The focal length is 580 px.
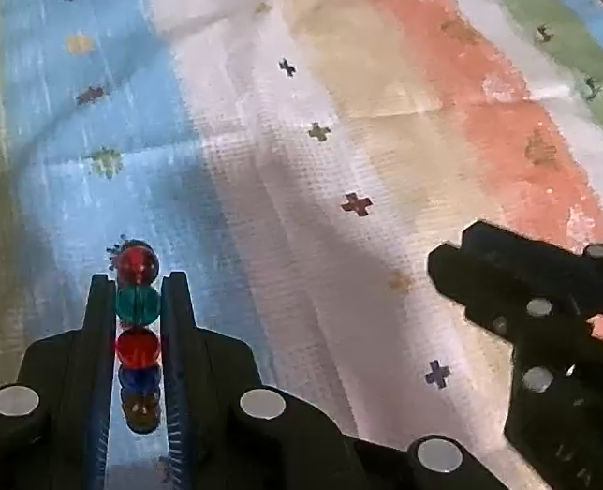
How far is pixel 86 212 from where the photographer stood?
302 millimetres

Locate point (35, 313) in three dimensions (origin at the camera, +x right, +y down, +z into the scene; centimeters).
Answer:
(-13.1, 3.8, 26.7)

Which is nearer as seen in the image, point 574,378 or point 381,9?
point 574,378

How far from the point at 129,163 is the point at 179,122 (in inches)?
1.76

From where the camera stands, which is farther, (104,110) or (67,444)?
(104,110)

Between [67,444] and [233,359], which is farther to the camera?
[233,359]

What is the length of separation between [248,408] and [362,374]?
0.747 feet

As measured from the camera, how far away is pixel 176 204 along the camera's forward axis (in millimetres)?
321

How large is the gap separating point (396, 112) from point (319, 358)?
19.3 centimetres

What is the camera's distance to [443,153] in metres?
0.398

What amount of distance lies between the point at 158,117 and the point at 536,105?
0.326 metres

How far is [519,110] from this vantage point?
455mm

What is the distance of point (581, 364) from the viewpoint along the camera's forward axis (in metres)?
0.127

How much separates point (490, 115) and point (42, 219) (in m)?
0.340

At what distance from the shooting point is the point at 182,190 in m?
0.326

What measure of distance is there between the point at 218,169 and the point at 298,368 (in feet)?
0.420

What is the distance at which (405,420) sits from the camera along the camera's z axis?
0.295 m

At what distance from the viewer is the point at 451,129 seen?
41.4 cm

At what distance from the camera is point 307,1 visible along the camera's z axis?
0.447 metres

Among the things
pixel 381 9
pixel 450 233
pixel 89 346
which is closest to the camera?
pixel 89 346

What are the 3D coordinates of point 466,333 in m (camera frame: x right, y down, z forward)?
(0.099, 0.053, 0.330)

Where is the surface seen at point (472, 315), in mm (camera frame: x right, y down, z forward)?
(52, 22, 168)

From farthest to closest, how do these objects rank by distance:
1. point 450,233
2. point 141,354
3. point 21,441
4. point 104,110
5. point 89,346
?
1. point 450,233
2. point 104,110
3. point 141,354
4. point 89,346
5. point 21,441
